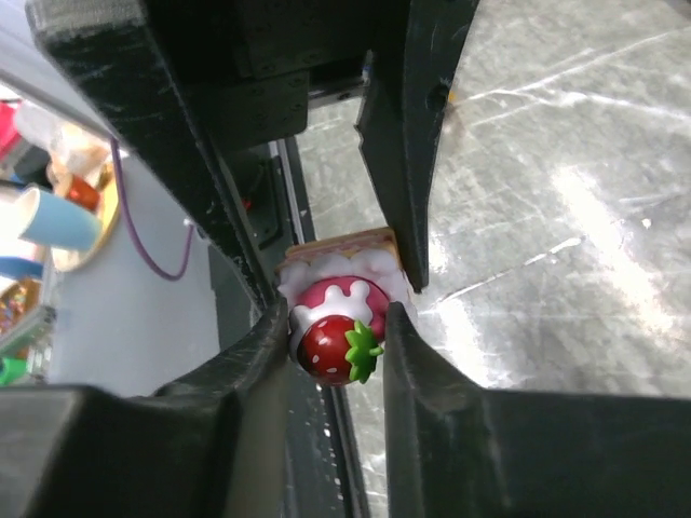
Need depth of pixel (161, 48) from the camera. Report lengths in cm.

~9.1 centimeters

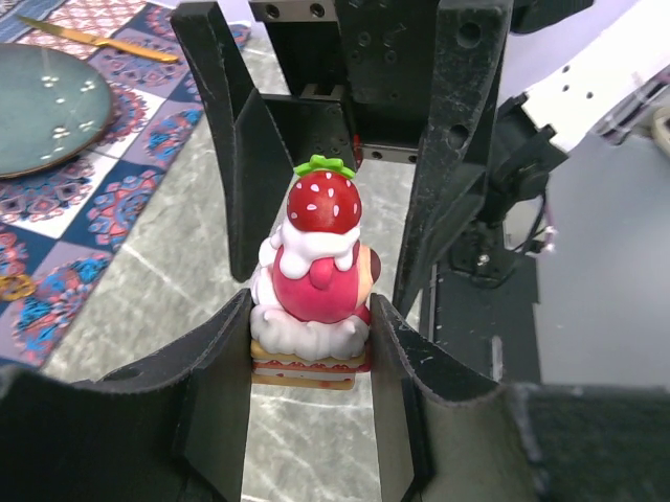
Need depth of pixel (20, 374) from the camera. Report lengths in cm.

~3.8 centimeters

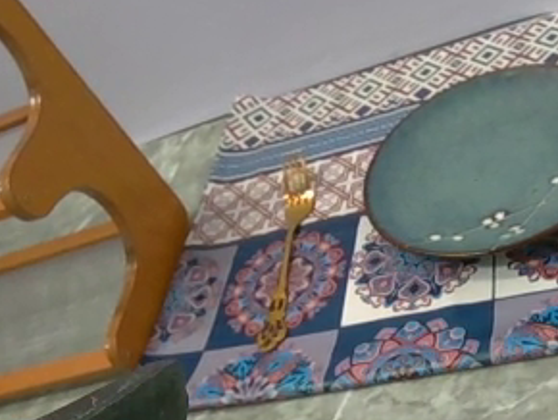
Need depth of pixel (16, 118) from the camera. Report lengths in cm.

~68.0 centimeters

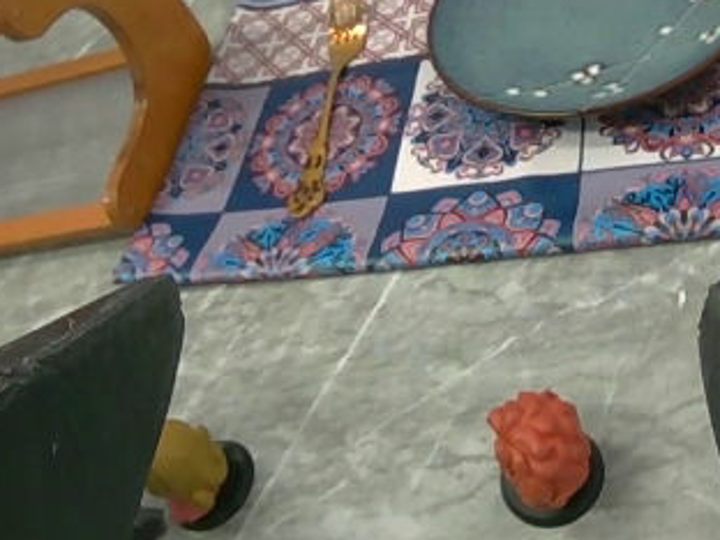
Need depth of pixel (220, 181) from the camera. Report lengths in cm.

~61.5 centimeters

